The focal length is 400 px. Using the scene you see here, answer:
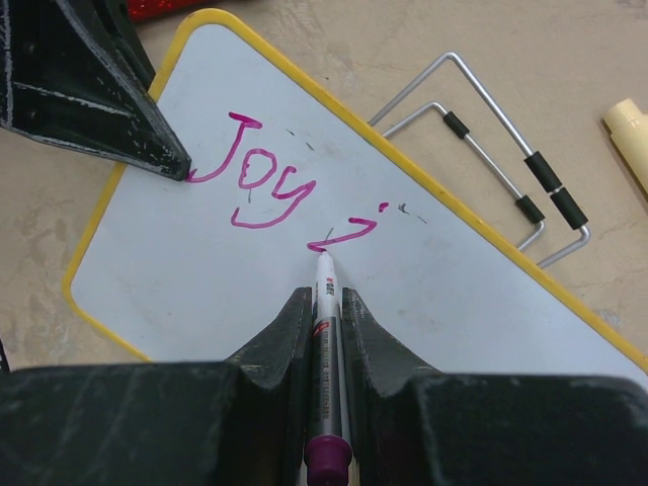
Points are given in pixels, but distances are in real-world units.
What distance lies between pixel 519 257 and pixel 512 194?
0.19 m

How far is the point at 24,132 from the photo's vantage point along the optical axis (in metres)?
0.18

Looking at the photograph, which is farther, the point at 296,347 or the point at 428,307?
the point at 428,307

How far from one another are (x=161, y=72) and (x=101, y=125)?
3.9 cm

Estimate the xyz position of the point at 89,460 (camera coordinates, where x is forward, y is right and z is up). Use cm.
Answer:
(2.9, -1.8, -1.5)

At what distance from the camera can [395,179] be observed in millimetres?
182

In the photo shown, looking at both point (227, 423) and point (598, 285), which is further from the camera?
point (598, 285)

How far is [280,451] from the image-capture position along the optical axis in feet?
0.20

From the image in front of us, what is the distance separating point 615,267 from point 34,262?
484mm

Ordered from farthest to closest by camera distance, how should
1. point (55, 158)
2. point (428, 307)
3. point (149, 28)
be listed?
1. point (149, 28)
2. point (55, 158)
3. point (428, 307)

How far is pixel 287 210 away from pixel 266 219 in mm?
12

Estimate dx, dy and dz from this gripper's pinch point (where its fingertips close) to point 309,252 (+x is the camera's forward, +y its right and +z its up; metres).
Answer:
(0.055, -0.010, 0.016)

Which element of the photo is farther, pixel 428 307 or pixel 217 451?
pixel 428 307

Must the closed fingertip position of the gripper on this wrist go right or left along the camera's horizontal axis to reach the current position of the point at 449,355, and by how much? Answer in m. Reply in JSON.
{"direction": "right", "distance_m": 0.064}

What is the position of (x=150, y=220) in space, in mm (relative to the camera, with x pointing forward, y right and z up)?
(216, -99, 16)

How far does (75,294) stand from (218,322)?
3.83 inches

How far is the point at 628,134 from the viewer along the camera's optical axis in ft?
1.15

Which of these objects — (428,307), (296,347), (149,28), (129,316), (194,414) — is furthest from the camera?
(149,28)

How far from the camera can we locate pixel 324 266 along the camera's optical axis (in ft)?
0.58

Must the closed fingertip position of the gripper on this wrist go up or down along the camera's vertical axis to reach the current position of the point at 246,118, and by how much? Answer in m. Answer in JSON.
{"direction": "up", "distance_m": 0.078}

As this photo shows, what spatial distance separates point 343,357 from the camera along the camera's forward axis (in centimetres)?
11.2

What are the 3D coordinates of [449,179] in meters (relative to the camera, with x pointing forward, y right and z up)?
(0.351, 0.103, 0.061)

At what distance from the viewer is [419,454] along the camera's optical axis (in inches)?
1.53

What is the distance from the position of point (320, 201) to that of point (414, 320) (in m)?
0.08

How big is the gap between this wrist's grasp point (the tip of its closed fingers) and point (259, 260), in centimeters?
7.3

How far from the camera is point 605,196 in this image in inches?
14.07

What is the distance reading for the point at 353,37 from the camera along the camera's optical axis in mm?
377
